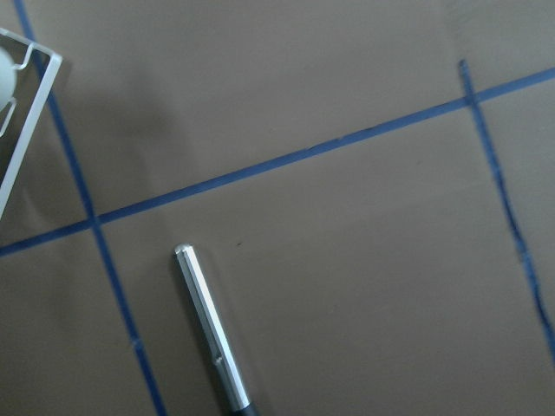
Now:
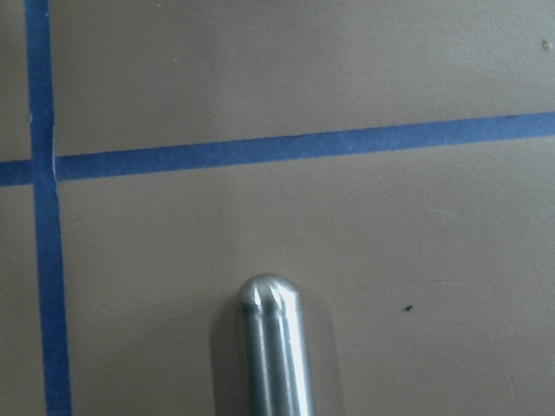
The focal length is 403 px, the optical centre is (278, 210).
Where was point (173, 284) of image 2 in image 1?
[151, 253]
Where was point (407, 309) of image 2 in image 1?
[238, 244]
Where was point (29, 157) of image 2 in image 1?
[87, 218]
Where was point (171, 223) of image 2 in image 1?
[144, 231]
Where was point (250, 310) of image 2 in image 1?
[175, 256]
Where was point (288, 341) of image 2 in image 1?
[190, 264]
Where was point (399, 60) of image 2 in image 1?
[216, 149]
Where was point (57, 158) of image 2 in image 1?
[97, 216]
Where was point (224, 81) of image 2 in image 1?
[151, 173]
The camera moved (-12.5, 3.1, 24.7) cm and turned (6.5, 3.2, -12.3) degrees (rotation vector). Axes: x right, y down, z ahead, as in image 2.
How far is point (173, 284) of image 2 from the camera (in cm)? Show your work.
In image 1: (151, 253)
Lens distortion: small
Corrected for the turn = (151, 253) rotated by (-6.5, -3.2, 12.3) degrees = (112, 269)
Disparity in x = 112 - 173 = -61 px
Pixels from centre = 112 - 278 = -166 px
Depth = (focal length * move right - pixels from centre * move ahead) / disparity = (403 * (-12.5) - (-166) * 24.7) / (-61) = (-5037.5 - (-4100.2)) / (-61) = -937.3 / (-61) = 15.4 cm
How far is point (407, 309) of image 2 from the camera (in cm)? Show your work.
In image 1: (238, 244)
Lens distortion: small
Corrected for the turn = (238, 244) rotated by (-6.5, -3.2, 12.3) degrees = (203, 279)
Disparity in x = 203 - 407 = -204 px
Pixels from centre = 203 - 278 = -75 px
Depth = (focal length * move right - pixels from centre * move ahead) / disparity = (403 * (-12.5) - (-75) * 24.7) / (-204) = (-5037.5 - (-1852.5)) / (-204) = -3185 / (-204) = 15.6 cm
